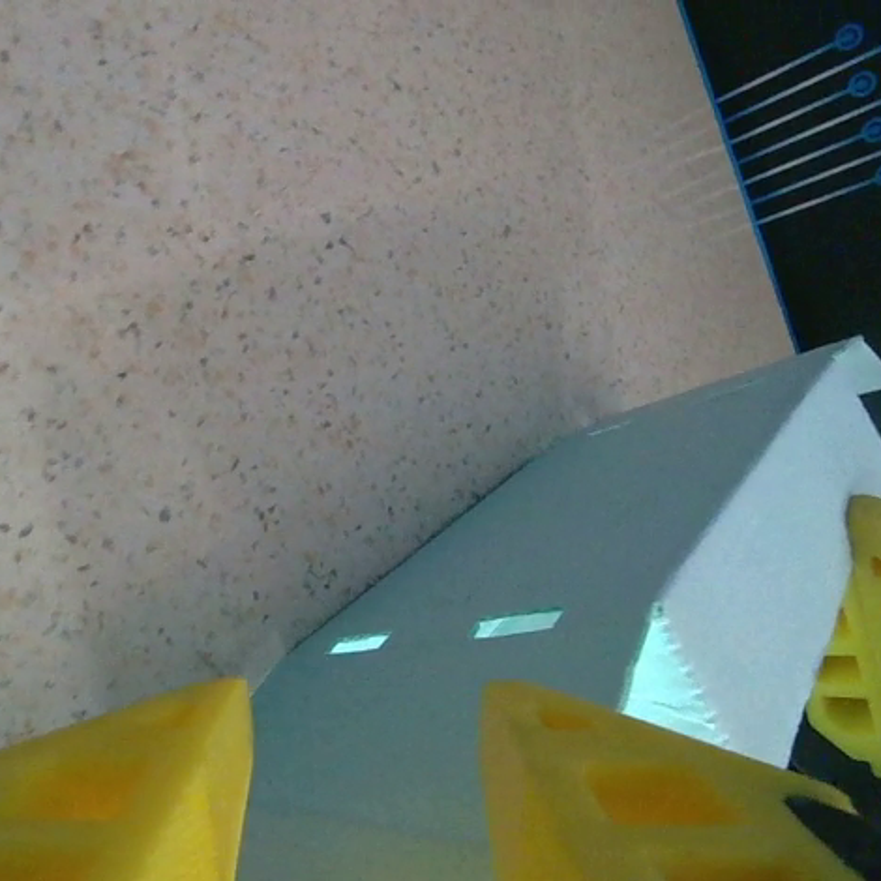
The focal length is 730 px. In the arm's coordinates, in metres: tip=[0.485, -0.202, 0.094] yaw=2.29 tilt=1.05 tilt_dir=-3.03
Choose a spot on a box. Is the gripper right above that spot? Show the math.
Box: pixel (542, 542)
Spot straight below the gripper: (85, 702)
Error right in the image ≈ 0.083 m
Error up in the image ≈ 0.037 m
Image right, in the arm's axes = (cos(yaw), sin(yaw)) = (cos(2.29), sin(2.29)) = (-0.659, 0.752)
Image up, in the arm's axes = (-sin(yaw), cos(yaw)) = (-0.752, -0.659)
Move = error right × image right + error up × image up = 0.083 × (-0.659, 0.752) + 0.037 × (-0.752, -0.659) = (-0.083, 0.038) m
Target = tip + move = (0.485, -0.202) + (-0.083, 0.038) = (0.402, -0.164) m
Length of the move = √((-0.083)² + 0.038²) = 0.091 m
Lined up (within 0.02 m)? 0.091 ≥ 0.02, so no
